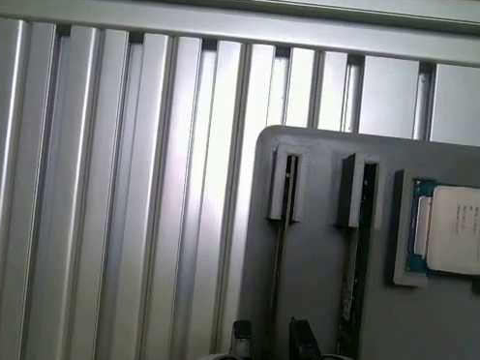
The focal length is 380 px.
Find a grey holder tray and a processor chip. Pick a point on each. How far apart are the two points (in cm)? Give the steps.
Grey holder tray: at (405, 341), depth ~ 19.6 cm
Processor chip: at (465, 229), depth ~ 18.4 cm
Gap across the image ~ 6.3 cm
Depth gap = 19.6 - 18.4 = 1.2 cm
Distance = sqrt(gap across the image**2 + depth gap**2) = sqrt(6.3**2 + 1.2**2) = 6.4 cm
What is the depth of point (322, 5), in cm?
20.6
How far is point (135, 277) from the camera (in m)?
0.206
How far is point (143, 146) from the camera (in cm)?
20.7
